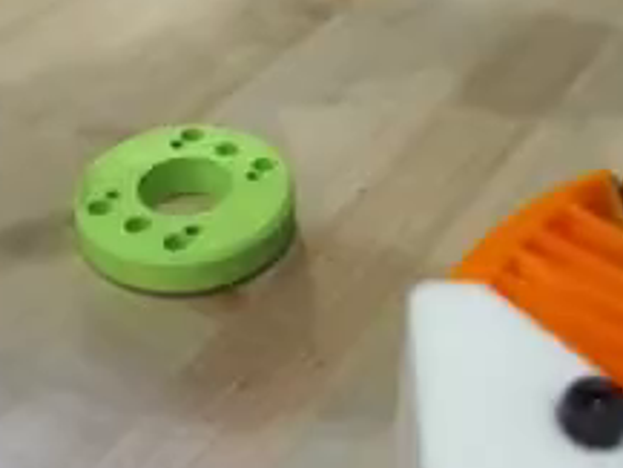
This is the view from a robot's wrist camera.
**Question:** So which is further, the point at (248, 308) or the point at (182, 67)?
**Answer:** the point at (182, 67)

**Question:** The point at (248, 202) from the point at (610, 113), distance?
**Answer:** about 19.2 centimeters

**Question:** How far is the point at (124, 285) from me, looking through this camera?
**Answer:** about 41.1 centimeters

